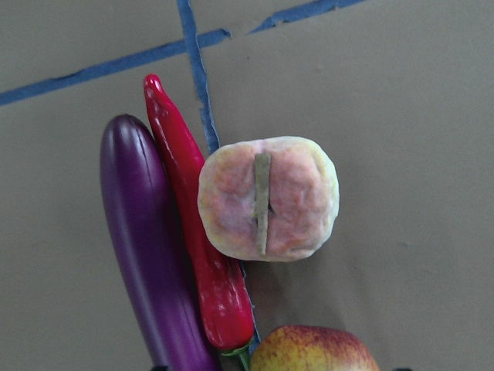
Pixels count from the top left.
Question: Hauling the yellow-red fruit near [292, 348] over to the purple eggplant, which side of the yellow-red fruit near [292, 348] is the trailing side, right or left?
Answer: right

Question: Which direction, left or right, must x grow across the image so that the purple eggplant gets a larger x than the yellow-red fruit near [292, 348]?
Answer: left

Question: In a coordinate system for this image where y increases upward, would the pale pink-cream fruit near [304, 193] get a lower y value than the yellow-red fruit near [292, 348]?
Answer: no

